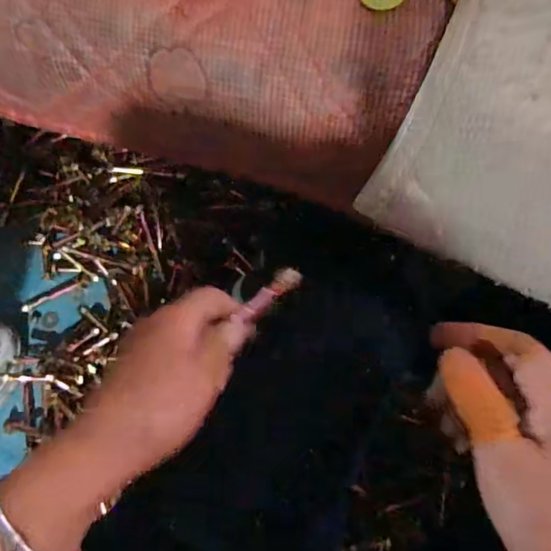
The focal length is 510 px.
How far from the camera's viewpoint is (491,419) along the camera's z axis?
261 mm

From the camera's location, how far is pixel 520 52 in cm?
27.9

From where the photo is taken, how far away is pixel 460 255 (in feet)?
0.978

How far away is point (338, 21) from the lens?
27.8cm

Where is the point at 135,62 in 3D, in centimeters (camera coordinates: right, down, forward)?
(-8.6, -13.0, 29.5)

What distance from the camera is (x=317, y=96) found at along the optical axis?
0.287m

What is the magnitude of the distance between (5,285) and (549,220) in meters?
0.726

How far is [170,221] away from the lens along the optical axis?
70.1 cm

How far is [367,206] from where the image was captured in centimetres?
30.2

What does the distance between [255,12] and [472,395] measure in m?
0.234

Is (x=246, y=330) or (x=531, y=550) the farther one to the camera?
(x=246, y=330)

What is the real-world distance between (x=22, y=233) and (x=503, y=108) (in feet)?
2.255

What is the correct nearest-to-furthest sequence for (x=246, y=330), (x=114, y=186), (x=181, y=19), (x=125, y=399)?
(x=125, y=399) → (x=181, y=19) → (x=246, y=330) → (x=114, y=186)

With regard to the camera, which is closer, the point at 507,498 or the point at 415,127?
the point at 507,498

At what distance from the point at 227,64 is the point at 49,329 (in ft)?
1.857

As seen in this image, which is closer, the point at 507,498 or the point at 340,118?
the point at 507,498

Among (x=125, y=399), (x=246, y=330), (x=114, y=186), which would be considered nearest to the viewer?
(x=125, y=399)

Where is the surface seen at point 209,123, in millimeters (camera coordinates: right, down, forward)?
(-43, -97, 316)

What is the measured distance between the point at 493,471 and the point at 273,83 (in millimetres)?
228

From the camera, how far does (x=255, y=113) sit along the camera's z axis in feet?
0.986

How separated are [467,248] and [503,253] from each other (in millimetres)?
19

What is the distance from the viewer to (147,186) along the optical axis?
2.285 feet

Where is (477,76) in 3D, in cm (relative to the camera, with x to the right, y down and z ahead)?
(10.6, -10.6, 27.4)
